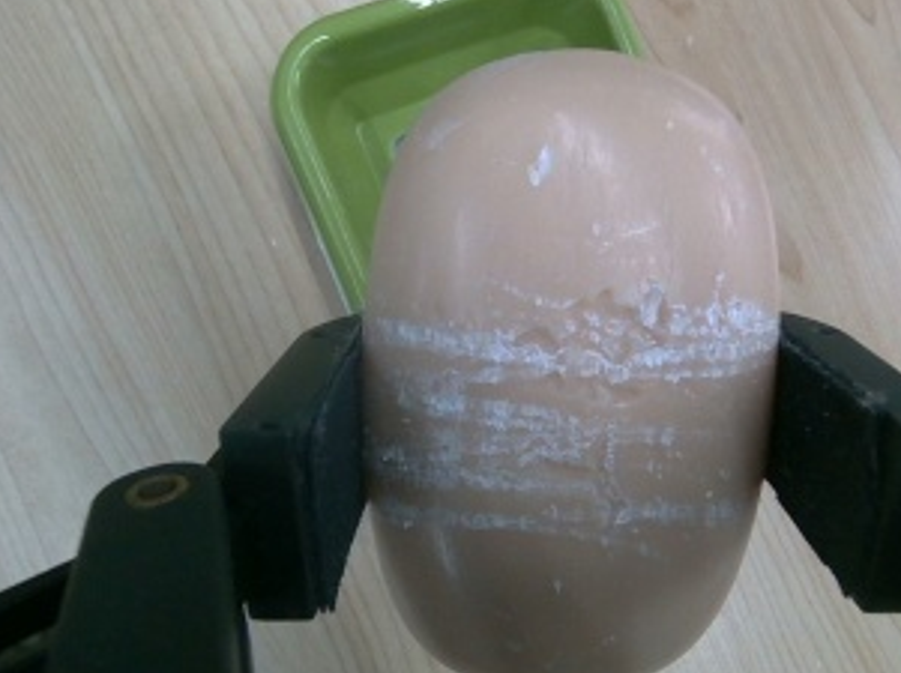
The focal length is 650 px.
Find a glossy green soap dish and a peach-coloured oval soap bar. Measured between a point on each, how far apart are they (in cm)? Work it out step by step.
Glossy green soap dish: pixel (369, 64), depth ~ 16.8 cm
Peach-coloured oval soap bar: pixel (570, 327), depth ~ 7.0 cm
Offset across the image ~ 8.4 cm
Depth offset = 16.8 - 7.0 = 9.8 cm
Total distance = sqrt(offset across the image**2 + depth offset**2) = sqrt(8.4**2 + 9.8**2) = 12.9 cm
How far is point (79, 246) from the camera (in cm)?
17.7
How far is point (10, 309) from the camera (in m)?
0.174
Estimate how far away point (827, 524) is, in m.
0.078
